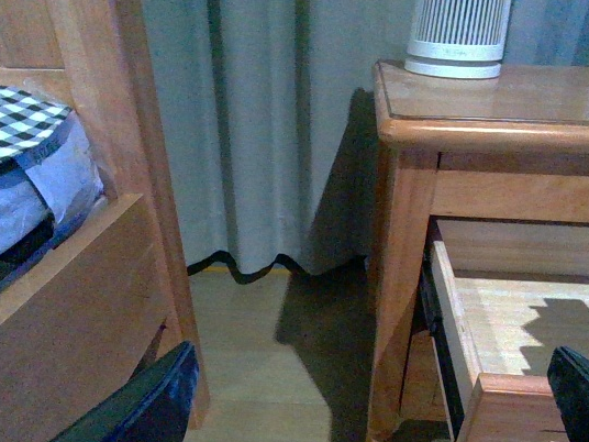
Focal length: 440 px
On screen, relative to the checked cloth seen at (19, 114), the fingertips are lower.
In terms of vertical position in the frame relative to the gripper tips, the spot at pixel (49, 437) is further down.
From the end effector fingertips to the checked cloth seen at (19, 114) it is 16.6 inches.
